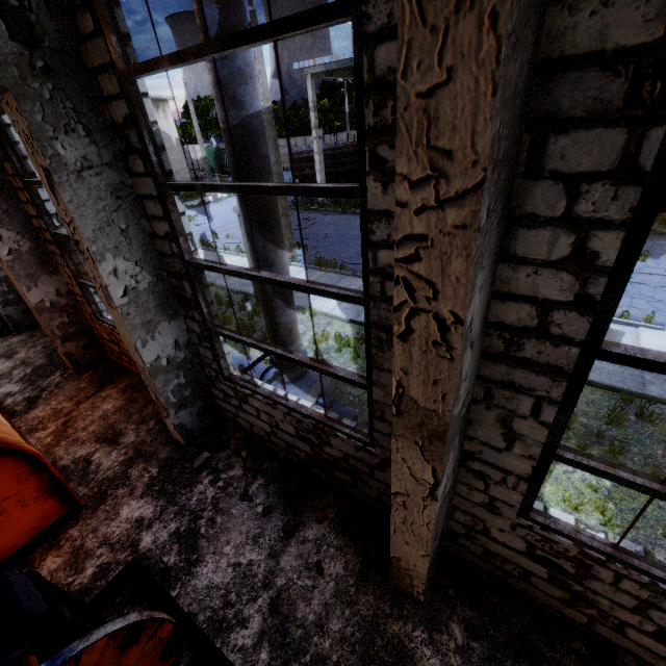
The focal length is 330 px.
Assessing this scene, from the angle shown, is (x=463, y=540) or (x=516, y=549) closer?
(x=516, y=549)

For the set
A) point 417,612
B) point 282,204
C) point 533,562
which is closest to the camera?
point 533,562

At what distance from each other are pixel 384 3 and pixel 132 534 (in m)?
6.59

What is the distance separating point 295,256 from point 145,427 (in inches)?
398

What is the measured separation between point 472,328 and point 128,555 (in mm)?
5573

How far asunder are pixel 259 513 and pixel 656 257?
1589 cm

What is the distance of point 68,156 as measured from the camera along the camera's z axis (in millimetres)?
3662

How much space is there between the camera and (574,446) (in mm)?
6008

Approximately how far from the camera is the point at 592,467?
2656 mm

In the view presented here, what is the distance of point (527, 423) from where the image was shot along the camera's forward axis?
276 centimetres

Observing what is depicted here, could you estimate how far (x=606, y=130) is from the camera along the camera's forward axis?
1.67 m

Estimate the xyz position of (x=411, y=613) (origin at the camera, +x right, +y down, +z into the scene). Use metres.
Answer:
(0.89, 3.19, 3.79)

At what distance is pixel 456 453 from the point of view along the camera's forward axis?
291cm

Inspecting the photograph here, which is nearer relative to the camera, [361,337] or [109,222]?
[109,222]

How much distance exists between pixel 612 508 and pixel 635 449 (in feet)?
4.85

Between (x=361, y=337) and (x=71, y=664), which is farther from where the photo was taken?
(x=361, y=337)

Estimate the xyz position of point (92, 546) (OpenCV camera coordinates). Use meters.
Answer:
(-3.51, 3.12, 4.85)

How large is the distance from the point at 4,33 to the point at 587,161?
4.94m

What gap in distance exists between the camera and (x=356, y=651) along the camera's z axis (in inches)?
140

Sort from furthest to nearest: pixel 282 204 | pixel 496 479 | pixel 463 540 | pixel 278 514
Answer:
pixel 282 204 → pixel 278 514 → pixel 463 540 → pixel 496 479

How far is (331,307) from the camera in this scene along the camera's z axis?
36.9ft

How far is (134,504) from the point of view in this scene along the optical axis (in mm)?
5289

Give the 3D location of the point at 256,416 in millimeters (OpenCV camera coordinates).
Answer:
(-1288, 1411, 5609)
